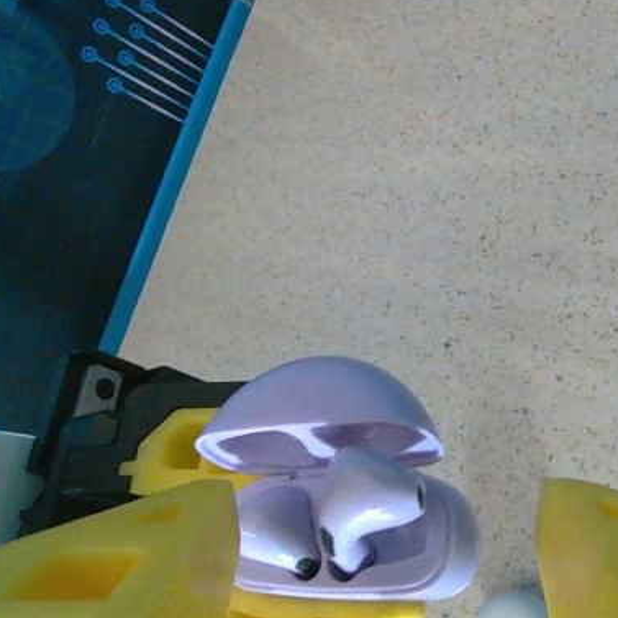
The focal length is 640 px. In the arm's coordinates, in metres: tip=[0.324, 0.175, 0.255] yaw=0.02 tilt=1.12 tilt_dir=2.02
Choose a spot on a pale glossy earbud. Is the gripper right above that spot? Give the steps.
Pale glossy earbud: at (376, 494)
Where the gripper would land: (437, 519)
Gap right in the picture ~ -0.006 m
Gap up in the picture ~ 0.004 m
Picture right, in the arm's axes = (cos(yaw), sin(yaw)) = (cos(0.02), sin(0.02)) = (1.000, 0.020)
Picture up, in the arm's axes = (-sin(yaw), cos(yaw)) = (-0.020, 1.000)
Move = gap right * picture right + gap up * picture up = -0.006 * (1.000, 0.020) + 0.004 * (-0.020, 1.000) = (-0.006, 0.004) m
New position = tip + move = (0.324, 0.175) + (-0.006, 0.004) = (0.318, 0.179) m
Distance to move = sqrt((-0.006)**2 + 0.004**2) = 0.007 m
Lined up (within 0.02 m)? 0.007 < 0.02, so yes
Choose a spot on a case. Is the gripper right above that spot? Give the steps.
Case: at (310, 408)
Where the gripper would land: (437, 519)
Gap right in the picture ~ -0.015 m
Gap up in the picture ~ 0.017 m
Picture right, in the arm's axes = (cos(yaw), sin(yaw)) = (cos(0.02), sin(0.02)) = (1.000, 0.020)
Picture up, in the arm's axes = (-sin(yaw), cos(yaw)) = (-0.020, 1.000)
Move = gap right * picture right + gap up * picture up = -0.015 * (1.000, 0.020) + 0.017 * (-0.020, 1.000) = (-0.015, 0.017) m
New position = tip + move = (0.324, 0.175) + (-0.015, 0.017) = (0.309, 0.192) m
Distance to move = sqrt((-0.015)**2 + 0.017**2) = 0.023 m
Lined up (within 0.02 m)? 0.023 >= 0.02, so no
